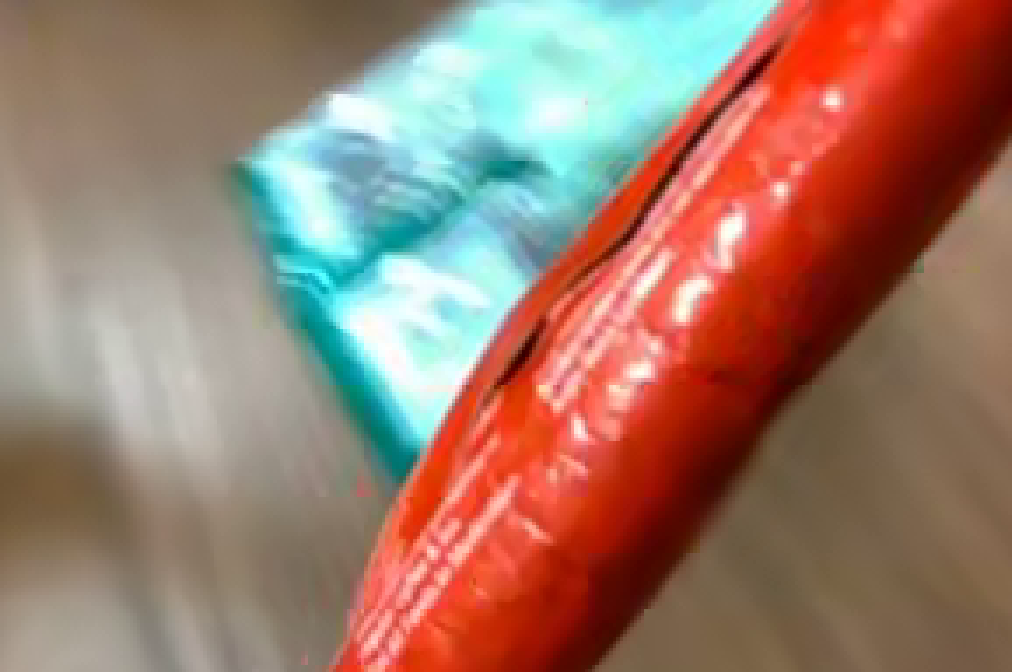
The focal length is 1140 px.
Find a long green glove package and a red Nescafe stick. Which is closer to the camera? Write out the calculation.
Long green glove package: pixel (428, 183), depth ≈ 38.6 cm
Red Nescafe stick: pixel (796, 190), depth ≈ 6.3 cm
Comparison: 6.3 < 38.6
Answer: red Nescafe stick
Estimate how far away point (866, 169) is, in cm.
6.2
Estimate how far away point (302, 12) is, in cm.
45.4
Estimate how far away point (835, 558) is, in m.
0.310
